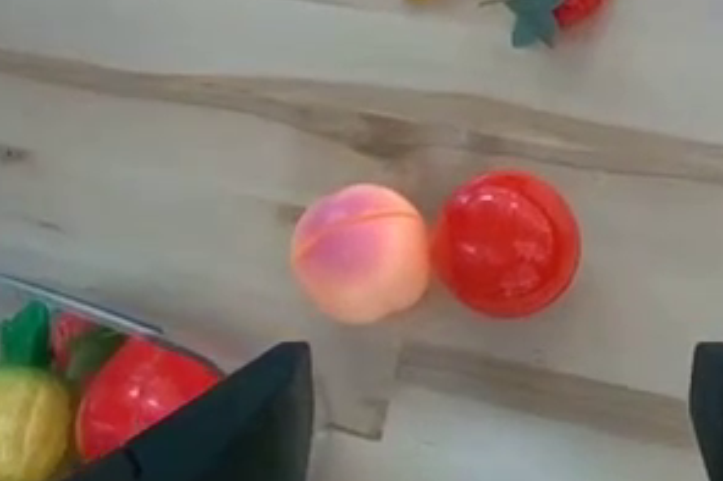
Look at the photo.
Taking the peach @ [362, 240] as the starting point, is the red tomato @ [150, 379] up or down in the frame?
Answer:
Down
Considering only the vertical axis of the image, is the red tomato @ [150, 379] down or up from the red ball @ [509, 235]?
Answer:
Down
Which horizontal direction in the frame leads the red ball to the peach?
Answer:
Left
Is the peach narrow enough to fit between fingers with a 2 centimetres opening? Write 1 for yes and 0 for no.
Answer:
0
